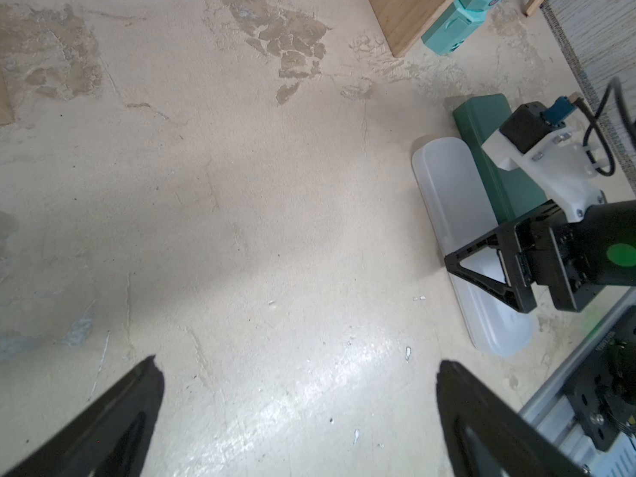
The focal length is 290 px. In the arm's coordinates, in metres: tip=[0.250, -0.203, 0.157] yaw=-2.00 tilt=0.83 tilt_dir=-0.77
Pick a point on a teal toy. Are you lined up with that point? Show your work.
Teal toy: at (460, 20)
Spot straight below the gripper: (239, 336)
Error right in the image ≈ 0.228 m
Error up in the image ≈ 0.317 m
Image right, in the arm's axes = (cos(yaw), sin(yaw)) = (cos(-2.00), sin(-2.00)) = (-0.416, -0.909)
Image up, in the arm's axes = (-sin(yaw), cos(yaw)) = (0.909, -0.416)
Move = error right × image right + error up × image up = 0.228 × (-0.416, -0.909) + 0.317 × (0.909, -0.416) = (0.193, -0.339) m
New position = tip + move = (0.250, -0.203) + (0.193, -0.339) = (0.443, -0.542) m
Length of the move = √(0.193² + (-0.339)²) = 0.390 m
Lined up (within 0.02 m)? 0.390 ≥ 0.02, so no
